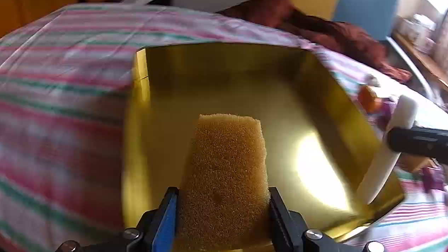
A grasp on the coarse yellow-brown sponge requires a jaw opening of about 1.8 inches.
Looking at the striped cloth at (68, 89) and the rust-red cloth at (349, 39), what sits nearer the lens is the striped cloth.
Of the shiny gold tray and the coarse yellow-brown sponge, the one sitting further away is the shiny gold tray.
